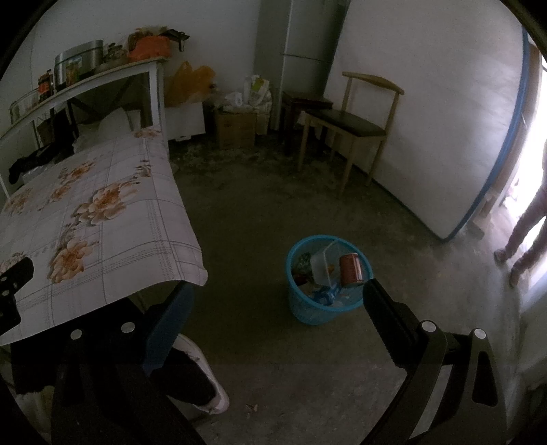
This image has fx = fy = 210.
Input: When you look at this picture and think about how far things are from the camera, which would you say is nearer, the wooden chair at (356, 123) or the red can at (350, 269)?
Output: The red can is in front.
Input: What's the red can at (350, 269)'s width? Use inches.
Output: Something like 2.1 in.
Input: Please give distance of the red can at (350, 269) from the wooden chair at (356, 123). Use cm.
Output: Around 79.6 cm, point to point.
